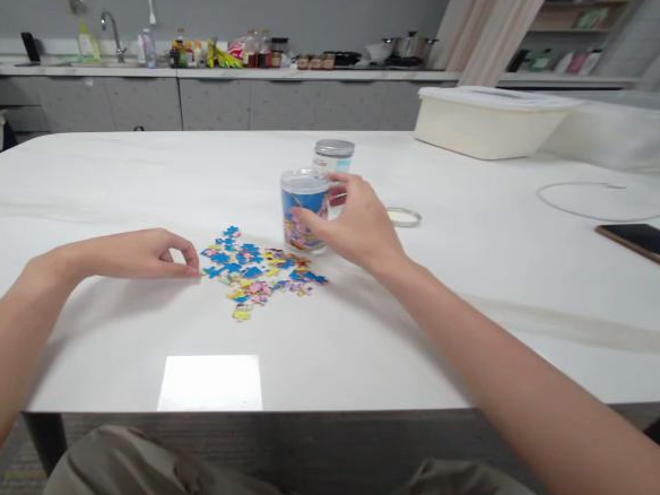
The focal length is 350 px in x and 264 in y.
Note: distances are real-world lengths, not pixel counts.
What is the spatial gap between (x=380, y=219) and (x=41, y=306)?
11.72 inches

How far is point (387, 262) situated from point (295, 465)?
2.622 feet

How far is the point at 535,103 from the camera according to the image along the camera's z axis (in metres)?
0.783

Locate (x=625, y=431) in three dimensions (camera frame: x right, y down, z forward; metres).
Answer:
(0.158, 0.135, 0.261)

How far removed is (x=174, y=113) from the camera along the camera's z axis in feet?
6.089

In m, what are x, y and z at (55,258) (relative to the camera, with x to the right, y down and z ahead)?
(-0.214, 0.014, 0.237)

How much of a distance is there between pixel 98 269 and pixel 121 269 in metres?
0.019

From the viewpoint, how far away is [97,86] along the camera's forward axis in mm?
1651

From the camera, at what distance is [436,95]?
2.742 ft

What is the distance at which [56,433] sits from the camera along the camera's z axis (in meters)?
0.514

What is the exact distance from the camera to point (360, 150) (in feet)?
3.100

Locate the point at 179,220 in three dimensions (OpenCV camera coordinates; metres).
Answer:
(-0.197, -0.046, 0.433)

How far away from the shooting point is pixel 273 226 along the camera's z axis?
0.467 meters

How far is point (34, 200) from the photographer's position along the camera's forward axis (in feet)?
1.358

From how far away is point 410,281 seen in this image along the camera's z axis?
1.034ft
